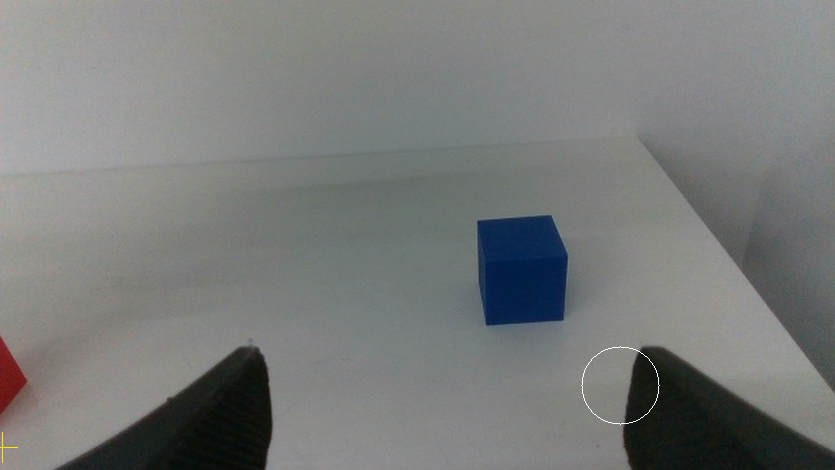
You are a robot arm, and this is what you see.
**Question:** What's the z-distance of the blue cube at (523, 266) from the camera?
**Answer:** That's 358 millimeters.

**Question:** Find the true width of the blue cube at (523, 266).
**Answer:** Maybe 53 millimeters.

